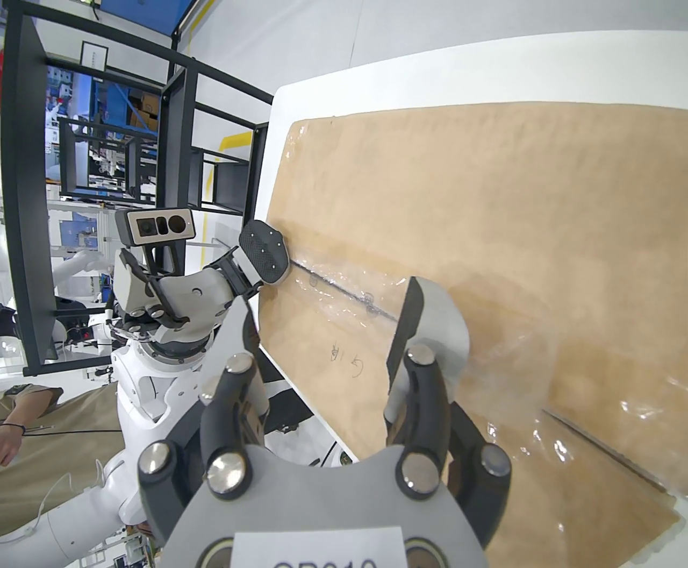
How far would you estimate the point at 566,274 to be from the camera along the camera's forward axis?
0.10 metres

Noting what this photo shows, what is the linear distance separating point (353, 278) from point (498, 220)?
0.321 ft

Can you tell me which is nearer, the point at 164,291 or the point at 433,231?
the point at 433,231

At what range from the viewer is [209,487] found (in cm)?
5.9

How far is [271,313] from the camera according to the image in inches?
10.81

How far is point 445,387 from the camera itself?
0.07m

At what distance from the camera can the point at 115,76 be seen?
2.166 ft

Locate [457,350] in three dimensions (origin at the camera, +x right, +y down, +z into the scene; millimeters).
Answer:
(39, 22, 82)

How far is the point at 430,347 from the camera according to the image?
0.08 metres

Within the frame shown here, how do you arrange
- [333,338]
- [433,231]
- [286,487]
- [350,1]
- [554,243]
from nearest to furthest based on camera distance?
[286,487] → [554,243] → [433,231] → [333,338] → [350,1]

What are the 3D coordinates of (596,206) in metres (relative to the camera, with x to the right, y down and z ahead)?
(0.104, -0.030, 0.094)

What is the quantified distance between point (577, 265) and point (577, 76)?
0.790ft

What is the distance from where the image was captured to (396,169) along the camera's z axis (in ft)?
0.54

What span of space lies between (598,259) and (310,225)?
0.18 meters

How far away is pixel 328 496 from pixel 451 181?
5.73 inches

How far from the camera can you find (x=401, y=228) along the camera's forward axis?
0.525 feet

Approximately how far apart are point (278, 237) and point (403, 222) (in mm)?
123

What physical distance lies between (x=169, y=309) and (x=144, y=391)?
0.16 m

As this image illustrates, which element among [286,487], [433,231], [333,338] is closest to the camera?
[286,487]

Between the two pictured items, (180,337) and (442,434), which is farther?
(180,337)

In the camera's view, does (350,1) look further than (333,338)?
Yes

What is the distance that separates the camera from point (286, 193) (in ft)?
0.83

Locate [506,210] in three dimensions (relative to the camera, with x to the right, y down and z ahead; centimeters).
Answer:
(8.1, -3.4, 11.8)
